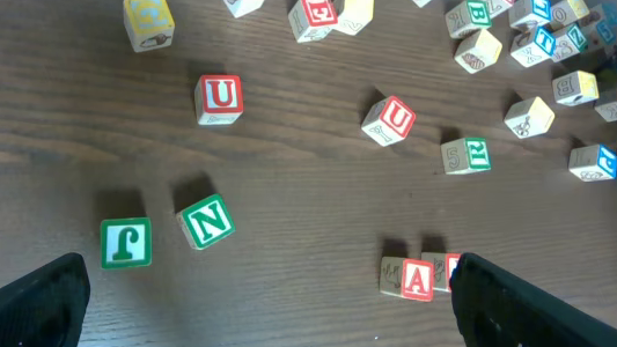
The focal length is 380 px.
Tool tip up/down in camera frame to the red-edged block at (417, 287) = Down.
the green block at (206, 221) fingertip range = 167 millimetres.
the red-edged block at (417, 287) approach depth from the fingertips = 148 millimetres.
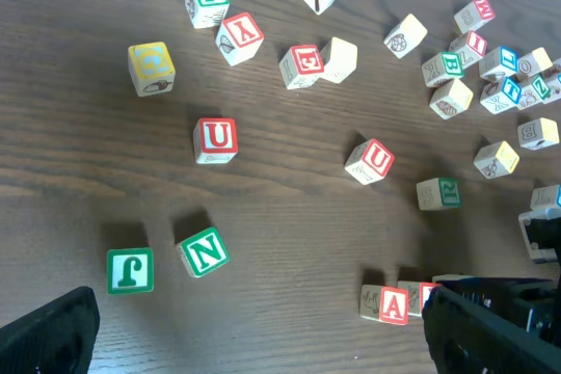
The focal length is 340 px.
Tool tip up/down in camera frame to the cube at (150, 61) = Up.
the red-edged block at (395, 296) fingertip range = 248 millimetres.
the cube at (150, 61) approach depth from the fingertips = 216 millimetres.
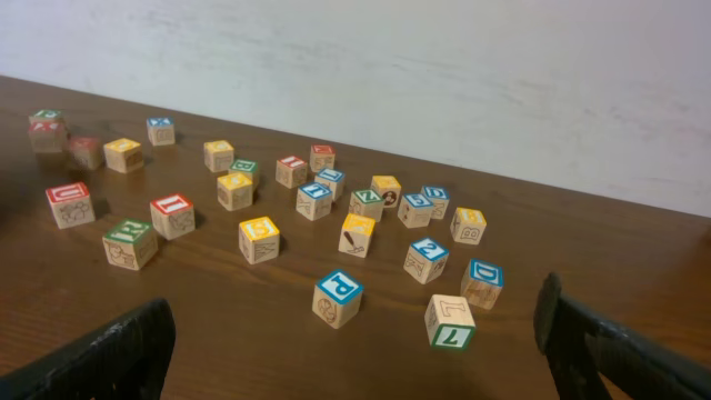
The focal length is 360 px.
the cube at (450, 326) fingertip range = 215 millimetres.
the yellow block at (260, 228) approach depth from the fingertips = 229 millimetres.
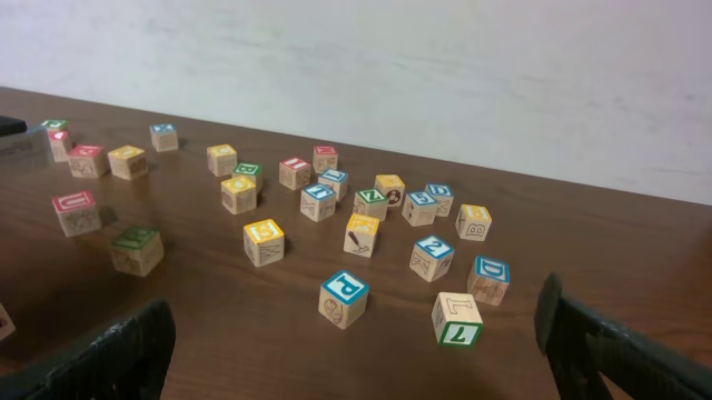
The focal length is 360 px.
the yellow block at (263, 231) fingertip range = 265 millimetres.
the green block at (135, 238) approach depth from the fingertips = 198 millimetres.
